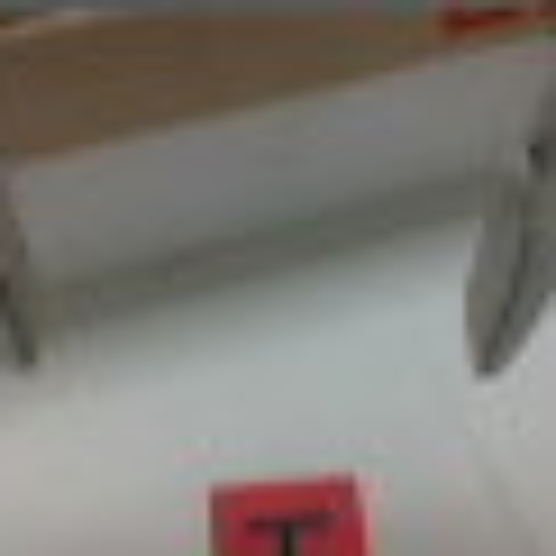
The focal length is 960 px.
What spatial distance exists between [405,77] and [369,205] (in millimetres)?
52

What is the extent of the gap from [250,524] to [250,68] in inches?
4.52

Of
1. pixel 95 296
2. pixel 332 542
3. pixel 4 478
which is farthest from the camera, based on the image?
pixel 95 296

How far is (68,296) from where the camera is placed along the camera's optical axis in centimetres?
30.6

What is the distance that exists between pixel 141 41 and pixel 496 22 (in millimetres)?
101

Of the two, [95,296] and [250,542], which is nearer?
[250,542]

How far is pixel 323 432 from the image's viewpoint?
0.891 feet

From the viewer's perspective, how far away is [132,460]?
267 millimetres

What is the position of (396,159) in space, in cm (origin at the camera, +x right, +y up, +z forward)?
(3.9, 3.9, 31.7)

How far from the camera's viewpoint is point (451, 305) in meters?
0.301

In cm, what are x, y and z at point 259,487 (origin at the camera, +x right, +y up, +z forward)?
(-0.4, -5.0, 22.5)

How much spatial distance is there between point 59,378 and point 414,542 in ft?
0.376

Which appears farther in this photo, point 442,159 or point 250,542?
point 442,159

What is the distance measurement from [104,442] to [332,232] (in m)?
0.104

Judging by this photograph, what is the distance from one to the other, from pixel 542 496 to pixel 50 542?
132 mm

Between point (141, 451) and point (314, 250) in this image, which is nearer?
point (141, 451)

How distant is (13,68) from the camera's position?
223mm

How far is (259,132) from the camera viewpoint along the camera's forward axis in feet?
0.946

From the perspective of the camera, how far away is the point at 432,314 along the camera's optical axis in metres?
0.299

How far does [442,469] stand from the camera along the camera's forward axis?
26.3 centimetres

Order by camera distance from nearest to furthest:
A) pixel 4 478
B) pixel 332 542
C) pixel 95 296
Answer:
pixel 332 542 < pixel 4 478 < pixel 95 296

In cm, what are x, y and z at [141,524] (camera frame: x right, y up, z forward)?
(-3.7, -6.6, 25.5)

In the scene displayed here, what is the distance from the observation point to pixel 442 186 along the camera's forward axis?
33.4cm
